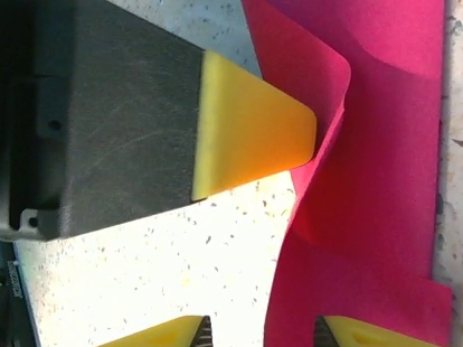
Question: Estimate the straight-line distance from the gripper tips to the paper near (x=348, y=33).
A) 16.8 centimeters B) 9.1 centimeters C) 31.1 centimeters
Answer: B)

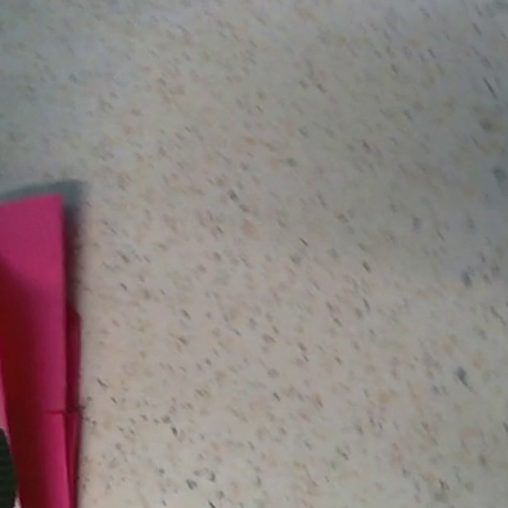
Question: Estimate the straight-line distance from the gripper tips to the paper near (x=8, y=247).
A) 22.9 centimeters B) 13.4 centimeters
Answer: A)

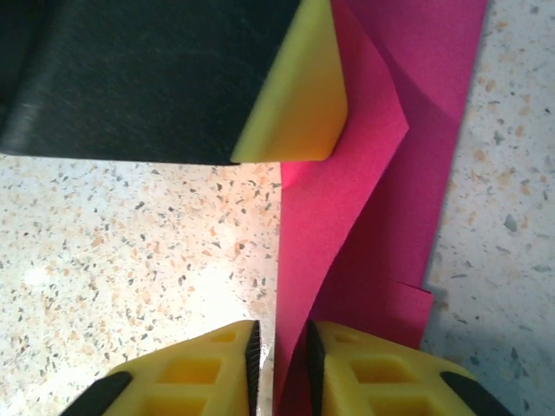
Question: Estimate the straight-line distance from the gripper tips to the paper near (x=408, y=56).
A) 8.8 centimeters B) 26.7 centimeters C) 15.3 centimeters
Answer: A)

